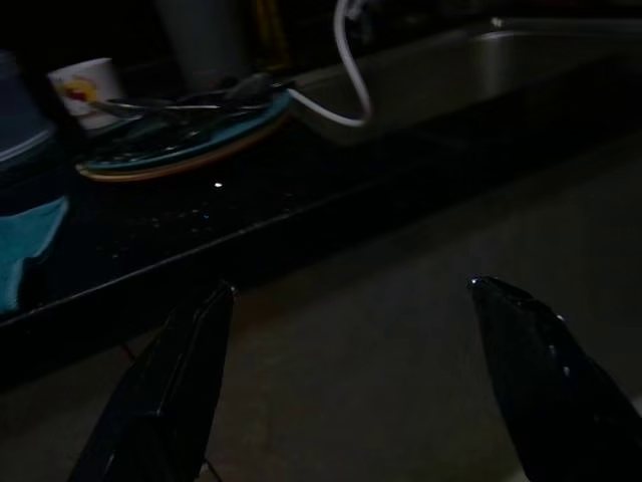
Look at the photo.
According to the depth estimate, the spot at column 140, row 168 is 13.1 in from the camera.
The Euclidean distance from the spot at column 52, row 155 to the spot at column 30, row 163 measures 1.0 in.
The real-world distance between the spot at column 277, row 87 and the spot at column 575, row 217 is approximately 14.2 in.
